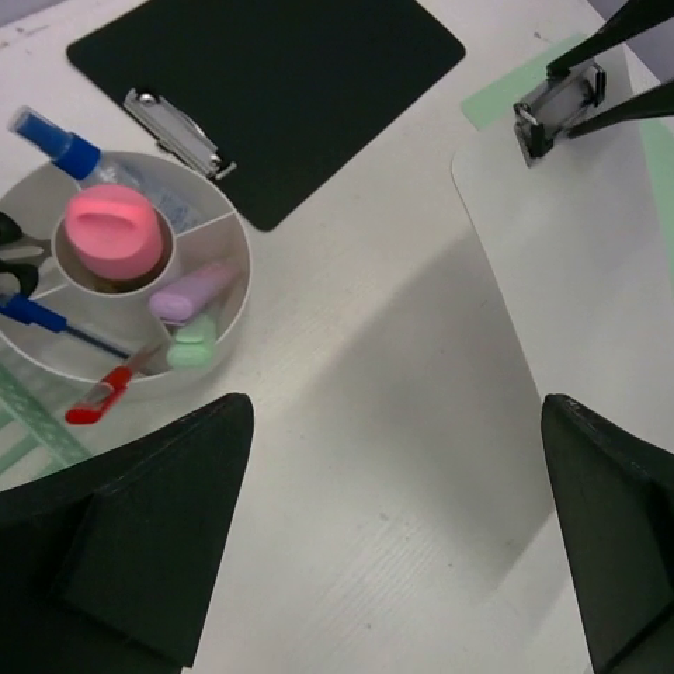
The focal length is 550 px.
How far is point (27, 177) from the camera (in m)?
0.317
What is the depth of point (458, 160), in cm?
22.8
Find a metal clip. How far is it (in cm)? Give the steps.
Pixel: (180, 136)
Opposite edges: (132, 89), (221, 178)
Span in the image = √((221 − 132)² + (178 − 89)²) = 126 px
Physical span ≈ 10.2 cm
Depth = focal length × physical span ÷ span in the image = 550 × 10.2 ÷ 126 = 44.5 cm
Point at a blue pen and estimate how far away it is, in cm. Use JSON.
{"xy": [17, 308], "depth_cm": 28.7}
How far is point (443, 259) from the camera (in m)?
0.500
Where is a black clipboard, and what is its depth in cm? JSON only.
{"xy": [289, 83], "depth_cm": 49.5}
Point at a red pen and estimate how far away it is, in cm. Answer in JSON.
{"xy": [101, 396], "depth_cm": 25.7}
